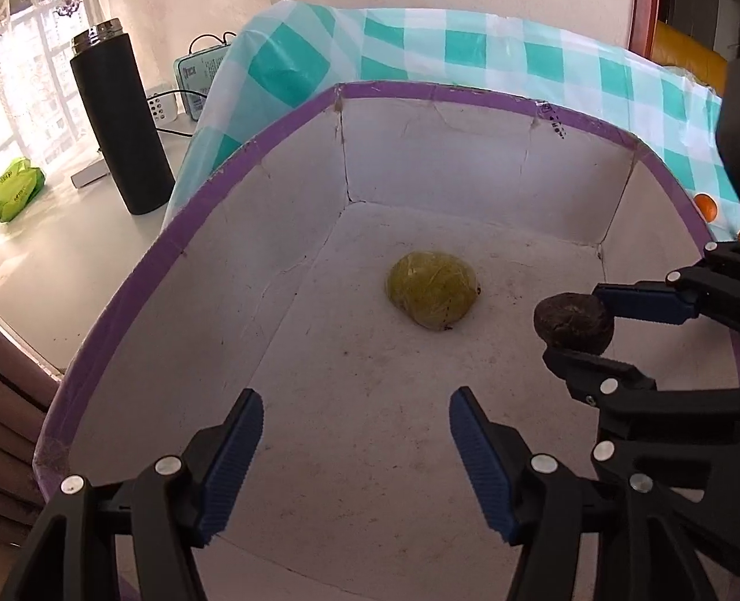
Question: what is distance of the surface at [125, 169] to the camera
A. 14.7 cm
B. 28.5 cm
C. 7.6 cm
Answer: B. 28.5 cm

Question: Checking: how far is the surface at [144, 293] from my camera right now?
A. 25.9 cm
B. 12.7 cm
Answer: B. 12.7 cm

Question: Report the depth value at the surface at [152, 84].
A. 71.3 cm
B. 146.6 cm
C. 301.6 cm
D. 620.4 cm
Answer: A. 71.3 cm

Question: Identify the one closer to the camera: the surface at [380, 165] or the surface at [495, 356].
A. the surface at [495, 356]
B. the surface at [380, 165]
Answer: A. the surface at [495, 356]

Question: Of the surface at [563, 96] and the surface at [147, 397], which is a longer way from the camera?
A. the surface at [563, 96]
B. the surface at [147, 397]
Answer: A. the surface at [563, 96]

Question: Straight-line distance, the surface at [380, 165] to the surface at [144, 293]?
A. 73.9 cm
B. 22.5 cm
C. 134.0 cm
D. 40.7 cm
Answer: B. 22.5 cm

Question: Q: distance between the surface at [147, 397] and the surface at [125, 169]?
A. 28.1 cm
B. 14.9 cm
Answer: A. 28.1 cm

